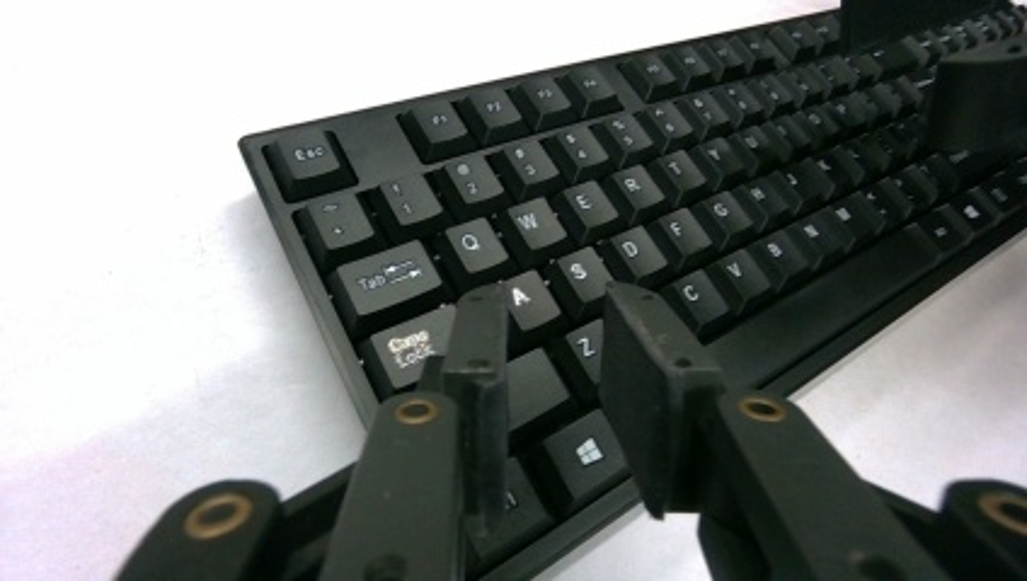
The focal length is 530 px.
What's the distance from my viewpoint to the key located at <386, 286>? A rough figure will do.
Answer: 0.13 m
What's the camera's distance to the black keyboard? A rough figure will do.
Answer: 0.17 m
